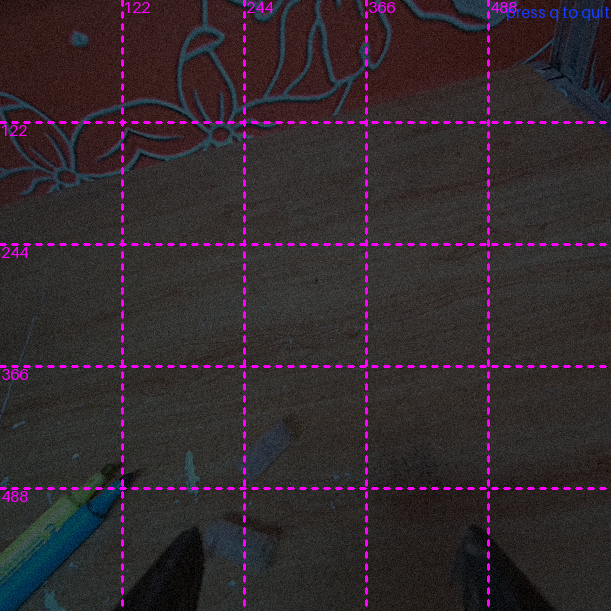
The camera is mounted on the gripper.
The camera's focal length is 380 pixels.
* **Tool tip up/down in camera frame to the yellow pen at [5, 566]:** down
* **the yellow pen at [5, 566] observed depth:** 0.210 m
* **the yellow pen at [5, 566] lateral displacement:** left: 0.178 m
